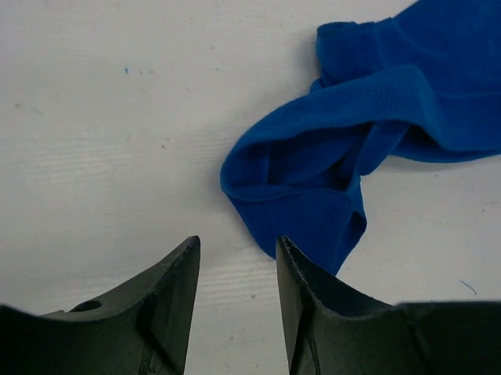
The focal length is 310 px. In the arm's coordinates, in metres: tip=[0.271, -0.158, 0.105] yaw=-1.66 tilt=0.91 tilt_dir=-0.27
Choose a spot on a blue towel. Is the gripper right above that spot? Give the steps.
Blue towel: pixel (408, 87)
Spot straight below the gripper: (216, 227)
Error right in the picture: about 0.110 m
Error up in the picture: about 0.092 m
Picture right, in the arm's axes = (cos(yaw), sin(yaw)) = (cos(-1.66), sin(-1.66)) = (-0.089, -0.996)
Picture up, in the arm's axes = (-sin(yaw), cos(yaw)) = (0.996, -0.089)
Move = error right * picture right + error up * picture up = 0.110 * (-0.089, -0.996) + 0.092 * (0.996, -0.089) = (0.082, -0.118) m
Goal = tip + move = (0.271, -0.158) + (0.082, -0.118) = (0.353, -0.276) m
Distance to move = sqrt(0.082^2 + (-0.118)^2) = 0.144 m
Lined up (within 0.02 m)? 0.144 >= 0.02, so no
